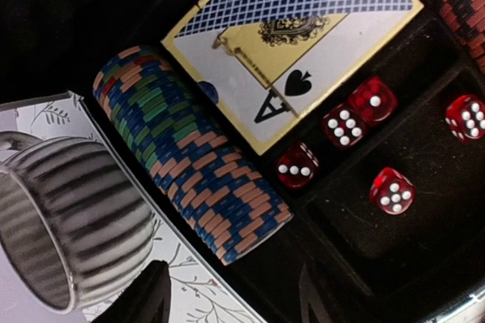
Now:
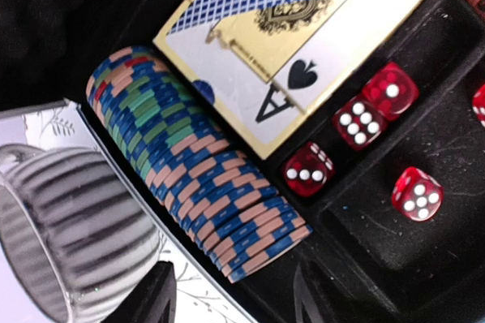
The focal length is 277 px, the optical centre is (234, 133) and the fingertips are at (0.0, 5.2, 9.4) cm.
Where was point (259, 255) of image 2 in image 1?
[250, 236]
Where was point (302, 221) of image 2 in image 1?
[286, 207]
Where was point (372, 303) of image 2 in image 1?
[351, 287]
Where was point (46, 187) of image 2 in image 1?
[50, 175]
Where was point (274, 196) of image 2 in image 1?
[266, 188]
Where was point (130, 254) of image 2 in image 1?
[126, 241]
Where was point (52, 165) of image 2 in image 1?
[55, 154]
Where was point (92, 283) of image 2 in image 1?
[94, 268]
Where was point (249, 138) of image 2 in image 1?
[247, 136]
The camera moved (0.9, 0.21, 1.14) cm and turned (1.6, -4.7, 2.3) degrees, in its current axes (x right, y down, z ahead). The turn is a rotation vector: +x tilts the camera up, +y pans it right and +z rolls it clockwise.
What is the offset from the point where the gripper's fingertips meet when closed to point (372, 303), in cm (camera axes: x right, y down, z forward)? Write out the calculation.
Match in image 1: (351, 287)
Lens distortion: too large to triangulate
Estimated depth ≈ 9.7 cm
Right of the camera ≈ 6.2 cm
Down from the camera ≈ 7.6 cm
From the fingertips = (right, down, depth) − fingertips = (6.2, 7.6, 9.7) − (0.0, 5.2, 9.4) = (6.2, 2.4, 0.3) cm
Between the fingers? no
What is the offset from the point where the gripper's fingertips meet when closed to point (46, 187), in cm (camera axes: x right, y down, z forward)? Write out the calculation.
Match in image 1: (50, 175)
Lens distortion: too large to triangulate
Estimated depth ≈ 10.1 cm
Right of the camera ≈ -8.3 cm
Down from the camera ≈ 2.3 cm
From the fingertips = (right, down, depth) − fingertips = (-8.3, 2.3, 10.1) − (0.0, 5.2, 9.4) = (-8.3, -2.9, 0.7) cm
Between the fingers? no
